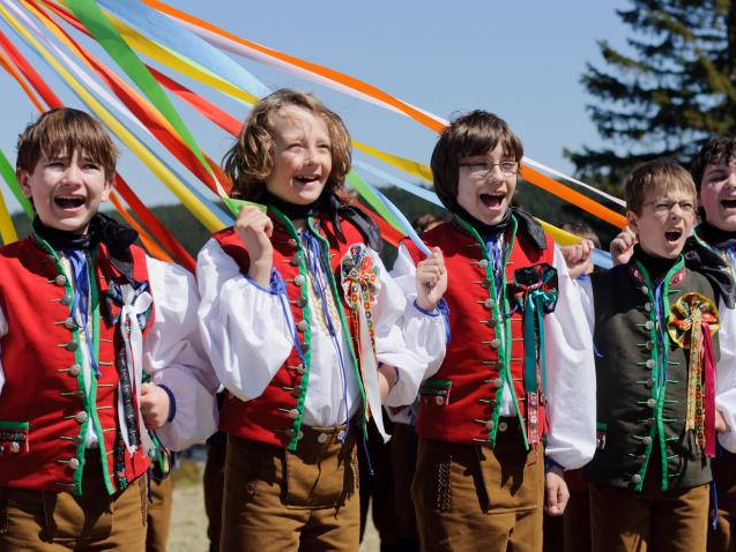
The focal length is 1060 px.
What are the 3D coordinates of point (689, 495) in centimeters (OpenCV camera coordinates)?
(112, 77, 371)

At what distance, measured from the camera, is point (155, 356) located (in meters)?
3.07

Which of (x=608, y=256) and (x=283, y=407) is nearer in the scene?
(x=283, y=407)

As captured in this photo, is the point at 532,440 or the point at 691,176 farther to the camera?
the point at 691,176

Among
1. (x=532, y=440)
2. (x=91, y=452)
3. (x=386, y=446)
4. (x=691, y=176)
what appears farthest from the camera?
(x=386, y=446)

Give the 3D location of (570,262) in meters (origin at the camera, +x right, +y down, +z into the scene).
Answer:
(0.73, -0.05, 3.84)

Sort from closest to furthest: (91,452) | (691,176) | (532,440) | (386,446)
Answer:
(91,452) → (532,440) → (691,176) → (386,446)

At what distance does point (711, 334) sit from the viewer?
12.6 feet

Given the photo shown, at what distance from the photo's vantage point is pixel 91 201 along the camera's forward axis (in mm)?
2962

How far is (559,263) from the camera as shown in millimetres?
3642

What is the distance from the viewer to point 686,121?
826 inches

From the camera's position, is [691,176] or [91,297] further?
[691,176]

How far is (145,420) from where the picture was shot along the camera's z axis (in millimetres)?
3026

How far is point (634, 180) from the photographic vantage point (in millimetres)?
3958

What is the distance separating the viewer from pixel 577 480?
4293mm

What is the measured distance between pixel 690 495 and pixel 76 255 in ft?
7.33

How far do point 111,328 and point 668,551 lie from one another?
6.75ft

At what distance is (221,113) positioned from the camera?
3.73m

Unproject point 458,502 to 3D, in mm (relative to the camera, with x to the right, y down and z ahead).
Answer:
(284, 716, 3347)

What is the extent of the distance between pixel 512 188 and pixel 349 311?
75cm

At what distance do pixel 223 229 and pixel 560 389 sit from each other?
1.22 m

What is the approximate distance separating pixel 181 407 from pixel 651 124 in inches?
789

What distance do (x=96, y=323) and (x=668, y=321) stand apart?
2.01 meters
